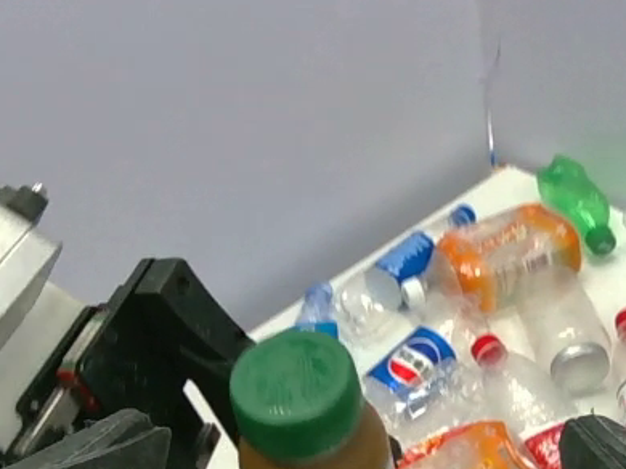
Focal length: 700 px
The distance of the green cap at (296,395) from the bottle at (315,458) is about 0.020 m.
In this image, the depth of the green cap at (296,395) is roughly 0.209 m.
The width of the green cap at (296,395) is 0.038 m.
